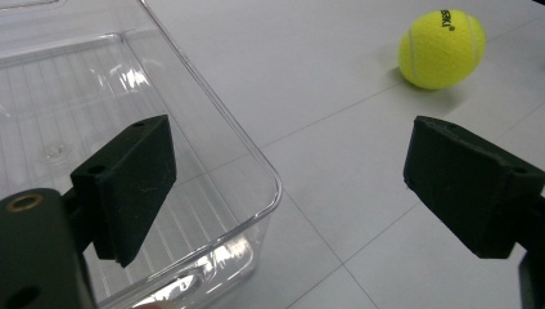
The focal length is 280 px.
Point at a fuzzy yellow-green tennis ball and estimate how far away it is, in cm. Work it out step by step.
Position in the image: (444, 41)
Edge pixels: (414, 22), (468, 75)
Apparent size = sqrt((468 - 414)^2 + (75 - 22)^2) = 76 px
Actual size: about 6.4 cm
Distance = focal length * actual size / apparent size = 280 * 6.4 / 76 = 23.6 cm
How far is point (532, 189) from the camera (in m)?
0.063
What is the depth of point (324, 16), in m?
0.334
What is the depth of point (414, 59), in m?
0.238
